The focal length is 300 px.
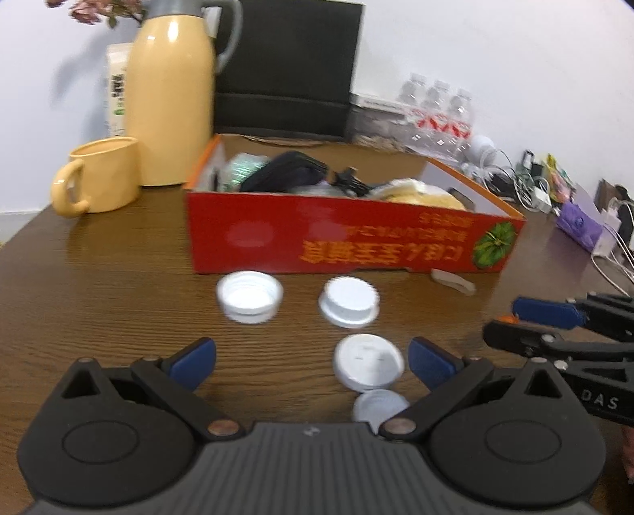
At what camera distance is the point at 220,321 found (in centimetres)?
19.1

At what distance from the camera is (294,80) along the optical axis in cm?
46.1

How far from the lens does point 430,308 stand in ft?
0.76

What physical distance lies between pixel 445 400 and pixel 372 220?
17.4cm

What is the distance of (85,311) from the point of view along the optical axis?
0.17 m

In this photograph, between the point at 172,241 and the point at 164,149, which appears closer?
the point at 172,241

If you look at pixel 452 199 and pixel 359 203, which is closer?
pixel 359 203

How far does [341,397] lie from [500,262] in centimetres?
24.5

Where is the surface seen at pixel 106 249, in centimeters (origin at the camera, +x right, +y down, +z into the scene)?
(-20.1, -0.9, 23.8)

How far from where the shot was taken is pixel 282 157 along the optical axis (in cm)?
25.8

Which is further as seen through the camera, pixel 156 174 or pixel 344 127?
pixel 344 127

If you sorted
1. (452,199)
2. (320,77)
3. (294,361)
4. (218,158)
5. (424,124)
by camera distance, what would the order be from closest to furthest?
(294,361) < (452,199) < (218,158) < (320,77) < (424,124)

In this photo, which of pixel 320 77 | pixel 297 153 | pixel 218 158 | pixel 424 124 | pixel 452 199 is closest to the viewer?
pixel 297 153

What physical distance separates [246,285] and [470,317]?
18.4 centimetres

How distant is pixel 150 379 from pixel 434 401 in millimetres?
81

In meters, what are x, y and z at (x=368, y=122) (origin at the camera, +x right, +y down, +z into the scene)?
(0.093, -0.244, 0.500)

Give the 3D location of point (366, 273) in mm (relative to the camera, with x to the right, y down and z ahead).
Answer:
(44, 14, 261)

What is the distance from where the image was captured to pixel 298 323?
0.662 feet

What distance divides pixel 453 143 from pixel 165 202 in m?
0.61

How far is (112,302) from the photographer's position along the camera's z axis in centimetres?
18.6

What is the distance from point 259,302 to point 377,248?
109mm

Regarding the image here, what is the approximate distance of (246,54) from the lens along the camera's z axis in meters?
0.43

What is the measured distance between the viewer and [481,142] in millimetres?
609
